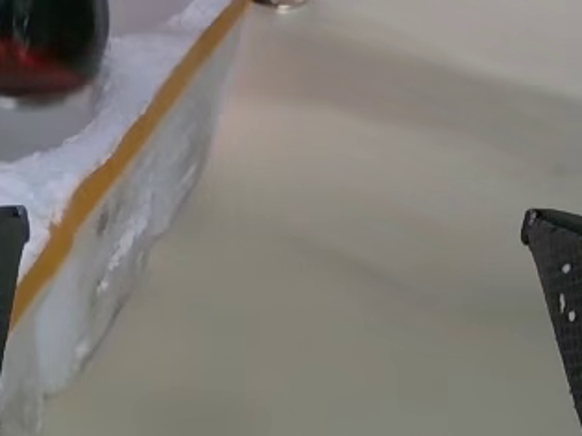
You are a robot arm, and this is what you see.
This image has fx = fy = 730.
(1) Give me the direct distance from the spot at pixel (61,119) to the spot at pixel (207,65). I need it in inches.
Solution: Somewhere around 3.0 inches.
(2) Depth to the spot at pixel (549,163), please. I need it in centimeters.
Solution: I'd say 39.1 centimeters.
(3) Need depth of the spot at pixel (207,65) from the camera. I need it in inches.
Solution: It's roughly 10.9 inches from the lens.
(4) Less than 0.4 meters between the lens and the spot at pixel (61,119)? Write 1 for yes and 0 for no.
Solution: 1
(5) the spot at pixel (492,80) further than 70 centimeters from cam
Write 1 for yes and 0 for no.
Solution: 0
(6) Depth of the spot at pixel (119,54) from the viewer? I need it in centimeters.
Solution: 23.8 centimeters or so.
